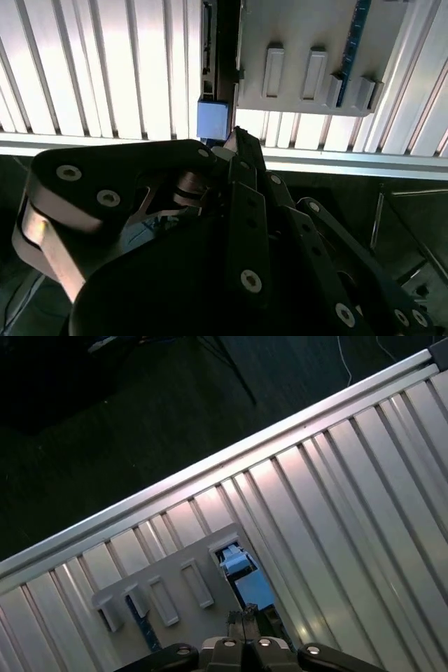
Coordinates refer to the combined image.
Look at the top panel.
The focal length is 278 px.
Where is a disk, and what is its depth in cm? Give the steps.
Position in the image: (212, 120)
Edges: (212, 139), (213, 101)
Size in pixels = sqrt((213 - 212)^2 + (139 - 101)^2) = 38 px
Physical size: about 2.7 cm
Distance = focal length * physical size / size in pixels = 278 * 2.7 / 38 = 19.8 cm
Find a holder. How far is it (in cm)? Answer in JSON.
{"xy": [300, 42], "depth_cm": 29.4}
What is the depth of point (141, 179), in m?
0.091
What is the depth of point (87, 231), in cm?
6.9
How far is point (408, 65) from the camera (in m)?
0.312
